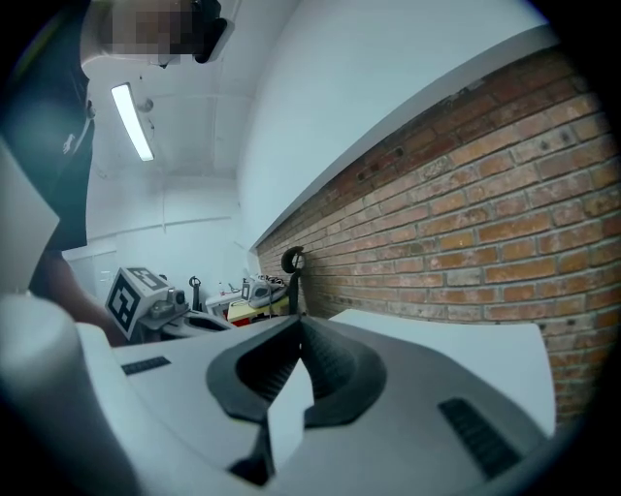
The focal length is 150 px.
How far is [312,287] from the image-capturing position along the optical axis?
1025 millimetres

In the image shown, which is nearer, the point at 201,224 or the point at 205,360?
the point at 205,360

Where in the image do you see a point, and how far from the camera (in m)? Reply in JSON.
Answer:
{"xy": [296, 320], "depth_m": 0.099}

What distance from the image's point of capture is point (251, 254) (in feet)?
7.690

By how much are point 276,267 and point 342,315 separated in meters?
1.112

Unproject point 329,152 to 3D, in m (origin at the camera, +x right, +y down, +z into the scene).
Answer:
(0.083, -0.379, 0.523)

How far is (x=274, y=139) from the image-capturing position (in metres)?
0.934

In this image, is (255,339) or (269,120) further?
(269,120)

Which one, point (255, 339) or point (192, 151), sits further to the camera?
point (192, 151)

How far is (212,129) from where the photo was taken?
148.4cm

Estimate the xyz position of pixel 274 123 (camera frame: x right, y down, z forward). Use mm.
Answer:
(-260, -940, 902)

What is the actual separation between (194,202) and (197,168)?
0.673 meters

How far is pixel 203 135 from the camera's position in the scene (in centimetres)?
150.6

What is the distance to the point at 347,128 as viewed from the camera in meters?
0.425

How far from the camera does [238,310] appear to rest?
1185mm

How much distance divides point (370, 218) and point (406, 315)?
1.363ft

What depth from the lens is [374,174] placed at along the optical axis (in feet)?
1.708

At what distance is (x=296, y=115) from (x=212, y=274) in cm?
228.2
